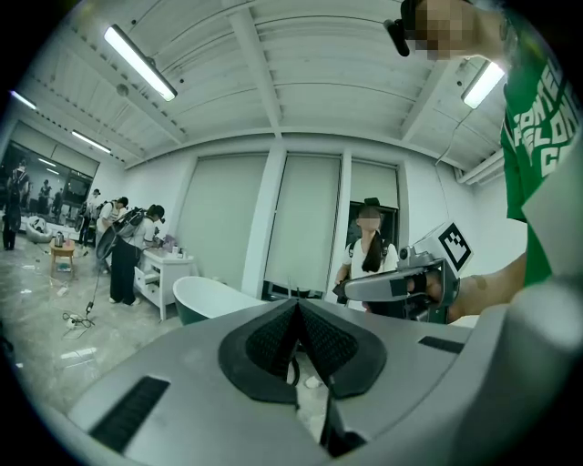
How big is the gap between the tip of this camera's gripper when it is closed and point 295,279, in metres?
1.612

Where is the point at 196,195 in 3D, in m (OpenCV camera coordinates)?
(-1.683, -0.650, 2.045)

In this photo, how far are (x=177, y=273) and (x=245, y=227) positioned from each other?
110.0 cm

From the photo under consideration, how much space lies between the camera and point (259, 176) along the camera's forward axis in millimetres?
1913

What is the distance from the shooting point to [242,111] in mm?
1475

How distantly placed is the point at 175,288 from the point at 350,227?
76.88 inches

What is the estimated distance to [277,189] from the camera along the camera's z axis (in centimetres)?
177.5

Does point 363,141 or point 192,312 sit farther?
point 363,141

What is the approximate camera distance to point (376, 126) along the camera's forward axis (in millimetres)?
1361

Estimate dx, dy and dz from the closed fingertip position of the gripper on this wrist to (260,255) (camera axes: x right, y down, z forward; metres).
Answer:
(-0.403, 0.211, 1.461)

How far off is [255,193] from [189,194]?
1.334 m

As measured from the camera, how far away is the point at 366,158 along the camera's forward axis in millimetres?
1680

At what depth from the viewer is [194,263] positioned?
167.6cm

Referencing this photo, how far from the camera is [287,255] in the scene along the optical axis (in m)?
1.693

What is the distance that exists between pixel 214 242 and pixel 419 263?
2.168m

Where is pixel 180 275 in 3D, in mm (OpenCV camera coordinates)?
(-1493, 564, 1478)

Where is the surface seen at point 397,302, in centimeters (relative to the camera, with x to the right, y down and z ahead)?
(13.6, 9.2, 14.4)

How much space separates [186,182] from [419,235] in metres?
3.609

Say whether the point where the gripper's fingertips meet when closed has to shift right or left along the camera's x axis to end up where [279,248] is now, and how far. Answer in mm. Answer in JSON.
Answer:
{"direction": "left", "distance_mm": 193}

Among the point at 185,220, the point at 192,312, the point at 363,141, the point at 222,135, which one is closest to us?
the point at 192,312

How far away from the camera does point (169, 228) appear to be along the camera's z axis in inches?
72.60

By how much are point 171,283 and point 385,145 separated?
3.342 m

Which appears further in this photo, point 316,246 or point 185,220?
point 185,220

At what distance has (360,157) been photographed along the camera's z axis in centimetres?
169.8

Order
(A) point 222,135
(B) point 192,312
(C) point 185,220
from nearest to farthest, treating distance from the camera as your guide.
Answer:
(B) point 192,312
(A) point 222,135
(C) point 185,220

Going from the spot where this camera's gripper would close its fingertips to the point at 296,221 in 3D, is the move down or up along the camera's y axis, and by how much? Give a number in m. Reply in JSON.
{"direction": "up", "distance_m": 0.196}
